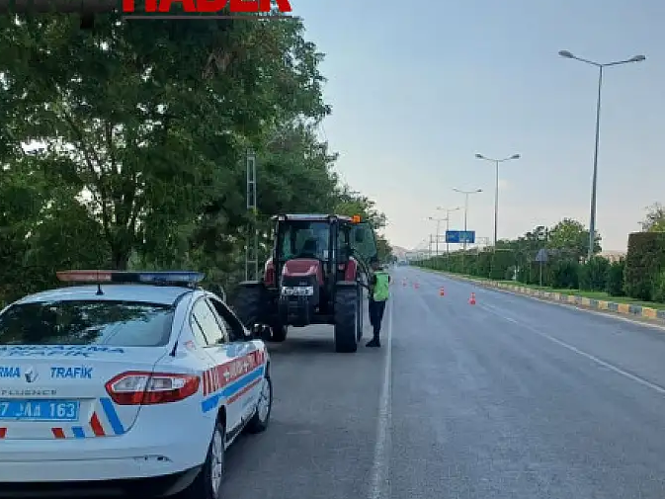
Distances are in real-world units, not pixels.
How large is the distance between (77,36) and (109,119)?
151 cm

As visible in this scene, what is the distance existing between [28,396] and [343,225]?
12304 mm

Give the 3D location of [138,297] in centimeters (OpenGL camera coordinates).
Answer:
(-143, -36, -640)

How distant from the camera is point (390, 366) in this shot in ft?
45.4

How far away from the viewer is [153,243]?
16574 millimetres

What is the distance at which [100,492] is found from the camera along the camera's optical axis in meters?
5.08

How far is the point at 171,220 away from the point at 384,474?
10.5 m

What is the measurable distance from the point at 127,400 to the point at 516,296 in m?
41.8

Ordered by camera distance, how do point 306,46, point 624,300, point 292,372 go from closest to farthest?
point 292,372 → point 306,46 → point 624,300

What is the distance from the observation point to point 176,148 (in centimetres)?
1382

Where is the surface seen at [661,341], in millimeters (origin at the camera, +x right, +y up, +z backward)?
(7540, -2111, -19038)

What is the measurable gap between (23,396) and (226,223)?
22.3 m

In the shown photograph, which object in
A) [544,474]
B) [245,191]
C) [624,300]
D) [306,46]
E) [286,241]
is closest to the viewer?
[544,474]

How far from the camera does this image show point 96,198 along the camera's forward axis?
16.6 metres

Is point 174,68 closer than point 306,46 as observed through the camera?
Yes

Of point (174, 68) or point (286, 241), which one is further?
point (286, 241)

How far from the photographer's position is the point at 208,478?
5729mm

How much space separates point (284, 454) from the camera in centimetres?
753

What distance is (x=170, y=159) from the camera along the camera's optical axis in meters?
13.7

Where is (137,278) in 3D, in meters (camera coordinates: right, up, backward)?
(-1.69, -0.25, -7.53)

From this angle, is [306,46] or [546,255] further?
[546,255]

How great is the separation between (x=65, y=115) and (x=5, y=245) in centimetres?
238

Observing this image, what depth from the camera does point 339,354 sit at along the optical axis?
15.6m
